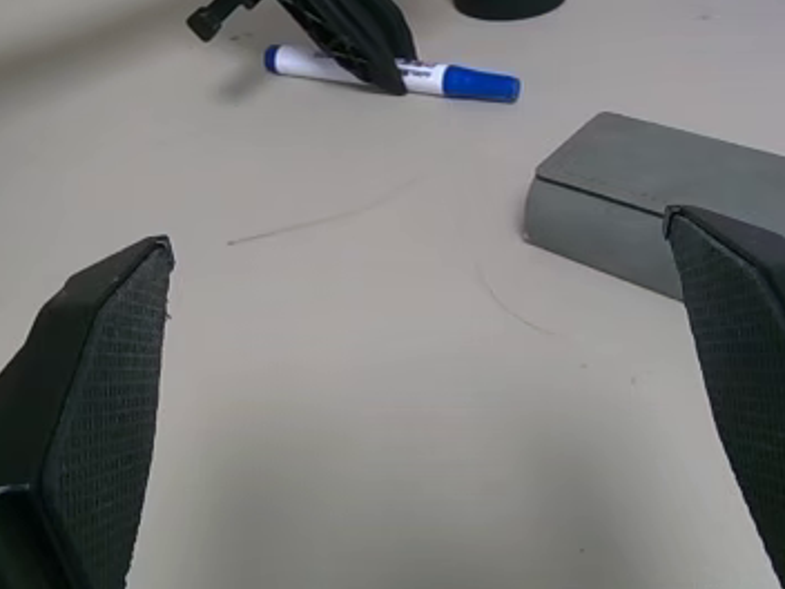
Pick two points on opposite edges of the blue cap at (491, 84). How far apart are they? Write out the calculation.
Actual size ≈ 3.5 cm
Opposite edges: (442, 80), (520, 87)
Size in pixels = √((520 − 442)² + (87 − 80)²) = 78 px
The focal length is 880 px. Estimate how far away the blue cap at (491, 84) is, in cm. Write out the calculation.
Depth = focal length × actual size ÷ size in pixels = 880 × 3.5 ÷ 78 = 39.5 cm
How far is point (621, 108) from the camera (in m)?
0.368
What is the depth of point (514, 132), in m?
0.365
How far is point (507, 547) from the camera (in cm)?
21.1
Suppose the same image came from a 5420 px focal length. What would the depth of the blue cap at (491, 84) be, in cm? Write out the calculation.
Depth = focal length × actual size ÷ size in pixels = 5420 × 3.5 ÷ 78 = 243.2 cm
